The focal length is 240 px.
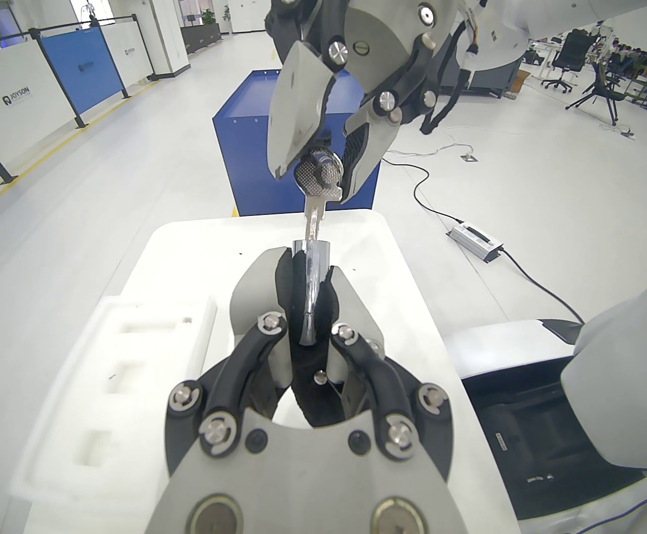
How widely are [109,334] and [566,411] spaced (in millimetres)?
1012

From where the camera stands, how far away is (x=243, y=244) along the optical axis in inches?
22.57

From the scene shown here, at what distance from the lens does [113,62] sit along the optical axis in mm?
3599

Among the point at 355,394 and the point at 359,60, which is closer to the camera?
the point at 355,394

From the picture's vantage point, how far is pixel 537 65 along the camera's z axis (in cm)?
424.5

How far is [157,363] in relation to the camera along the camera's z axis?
35.3 centimetres

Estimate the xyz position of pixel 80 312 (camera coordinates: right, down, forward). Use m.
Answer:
(-1.151, 0.206, 1.151)

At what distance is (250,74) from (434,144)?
2210 millimetres

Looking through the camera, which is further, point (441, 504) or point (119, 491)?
point (119, 491)

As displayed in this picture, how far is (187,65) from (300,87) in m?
7.59

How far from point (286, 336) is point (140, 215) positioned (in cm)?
204.6

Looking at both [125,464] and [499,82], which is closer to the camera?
[125,464]

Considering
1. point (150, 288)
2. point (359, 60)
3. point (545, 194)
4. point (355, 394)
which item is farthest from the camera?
point (545, 194)

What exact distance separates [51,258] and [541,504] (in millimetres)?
2417

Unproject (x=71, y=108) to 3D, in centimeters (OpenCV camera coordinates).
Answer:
(-327.3, -222.0, 298.6)

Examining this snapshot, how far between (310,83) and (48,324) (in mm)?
1682

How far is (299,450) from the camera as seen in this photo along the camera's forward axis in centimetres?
5.6

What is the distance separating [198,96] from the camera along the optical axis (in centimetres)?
382.1

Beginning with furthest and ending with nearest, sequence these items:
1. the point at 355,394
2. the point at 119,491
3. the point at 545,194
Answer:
the point at 545,194 > the point at 119,491 > the point at 355,394

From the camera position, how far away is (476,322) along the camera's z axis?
3.554 ft

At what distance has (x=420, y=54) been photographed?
0.10 metres

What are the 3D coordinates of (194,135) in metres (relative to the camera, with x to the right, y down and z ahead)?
(-1.303, -1.524, 2.659)

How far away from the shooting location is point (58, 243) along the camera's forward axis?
1515 millimetres
